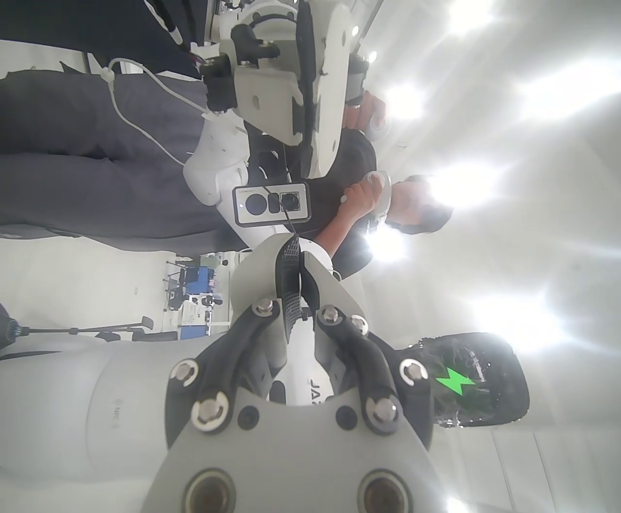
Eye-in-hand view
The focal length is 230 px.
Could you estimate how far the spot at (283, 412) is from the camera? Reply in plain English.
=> 6 centimetres or so.
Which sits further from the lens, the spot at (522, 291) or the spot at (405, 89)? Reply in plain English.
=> The spot at (405, 89) is farther.
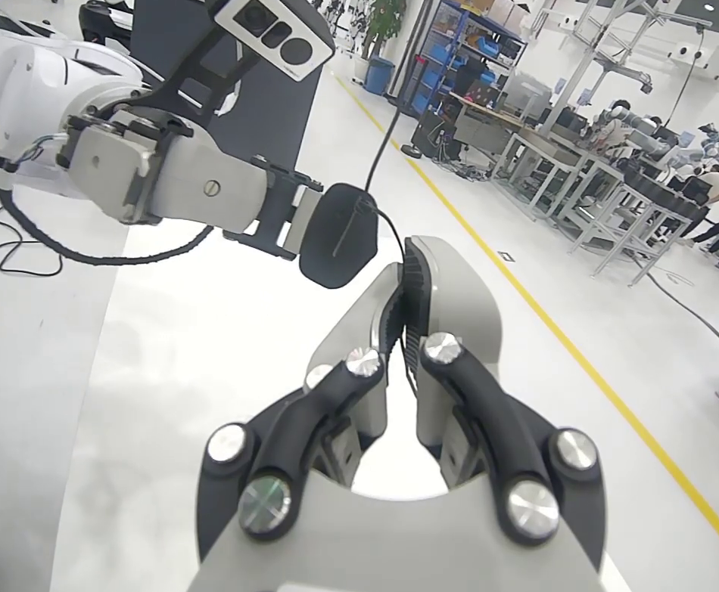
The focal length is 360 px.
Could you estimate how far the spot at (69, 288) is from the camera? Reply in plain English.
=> 145 centimetres or so.
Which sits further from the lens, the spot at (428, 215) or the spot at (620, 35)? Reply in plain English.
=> The spot at (620, 35) is farther.
